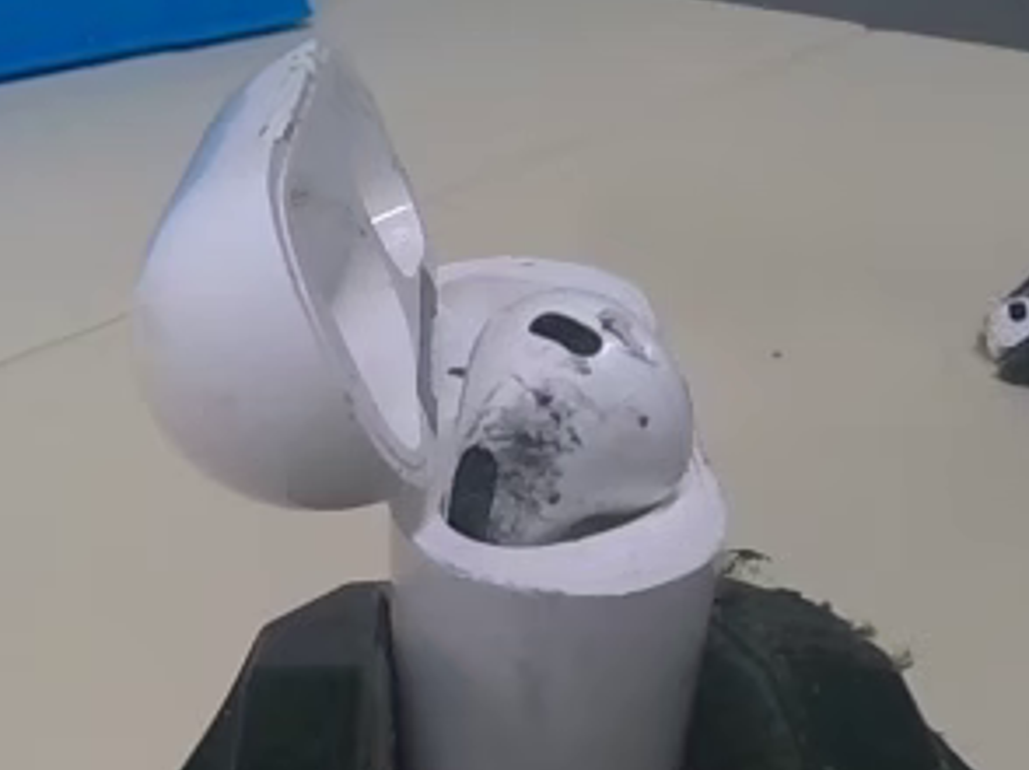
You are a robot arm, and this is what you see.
- How far does the lid extend at its longest in cm? Roughly is fine.
- 3 cm
- Estimate how far the white earbud at pixel 572,446 lies from the lid at pixel 281,313 in the physical scene. Answer in cm. Roughly is fine.
- 2 cm
